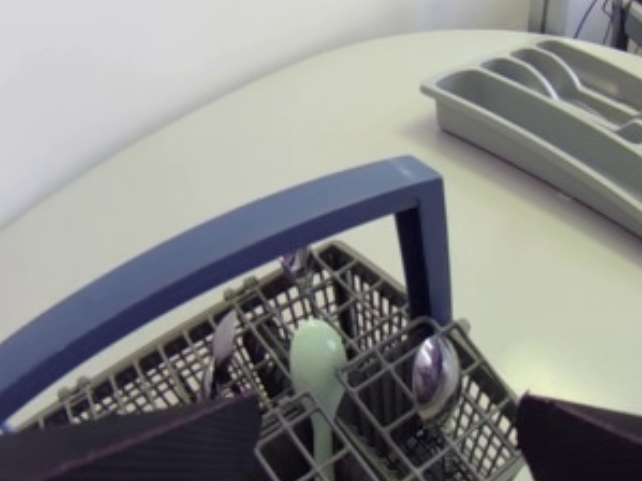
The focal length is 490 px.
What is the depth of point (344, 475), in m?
0.183
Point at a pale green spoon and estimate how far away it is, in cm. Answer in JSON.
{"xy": [318, 359], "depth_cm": 18.6}
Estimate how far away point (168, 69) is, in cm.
58.1
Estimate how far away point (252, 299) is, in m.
0.229
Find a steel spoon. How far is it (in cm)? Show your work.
Location: (430, 372)
Edge pixels: (435, 336), (435, 417)
Apparent size = 417 − 336 = 81 px
Actual size ≈ 3.0 cm
Distance from the camera = focal length × actual size ÷ apparent size = 490 × 3.0 ÷ 81 = 18.1 cm
